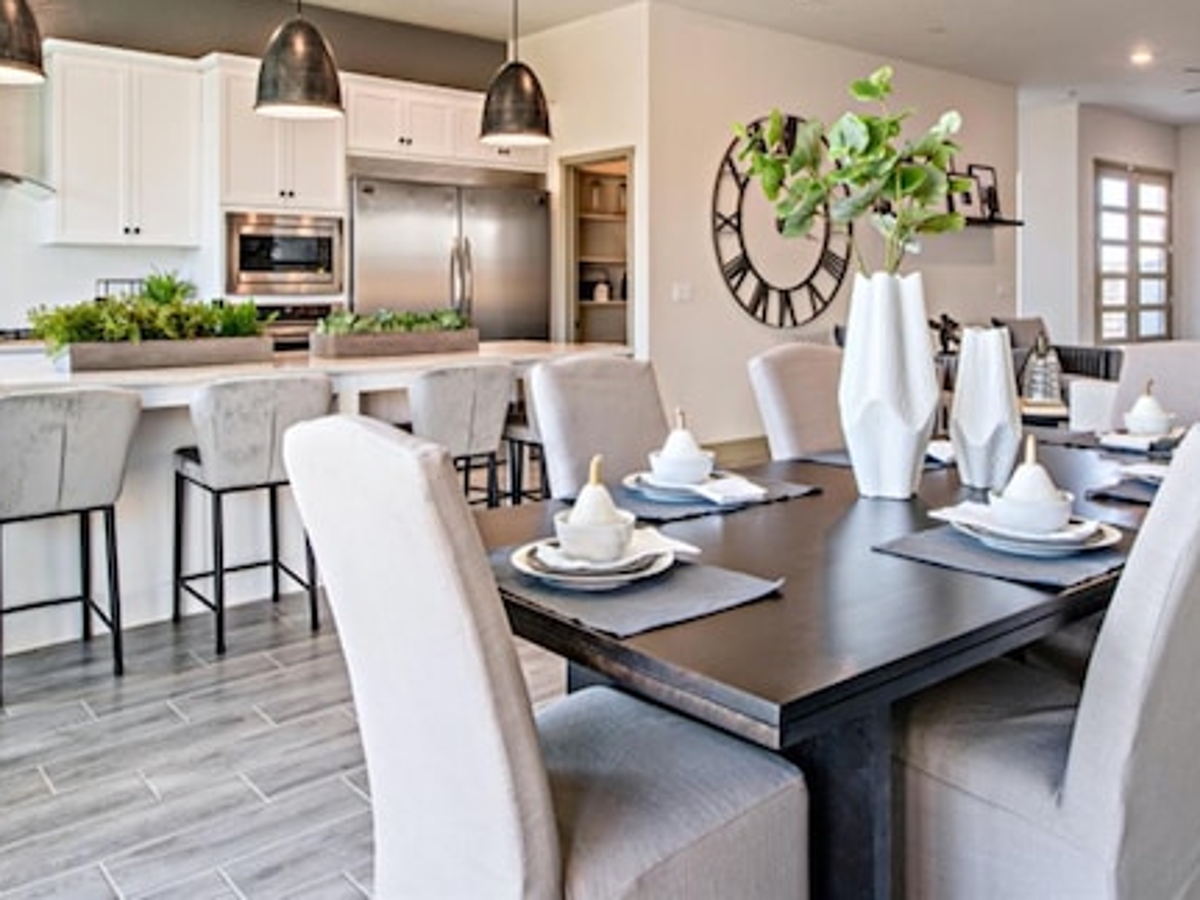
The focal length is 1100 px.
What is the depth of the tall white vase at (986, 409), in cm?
232.2
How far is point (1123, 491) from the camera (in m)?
2.311
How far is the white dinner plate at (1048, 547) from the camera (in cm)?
182.1
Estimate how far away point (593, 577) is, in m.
1.670
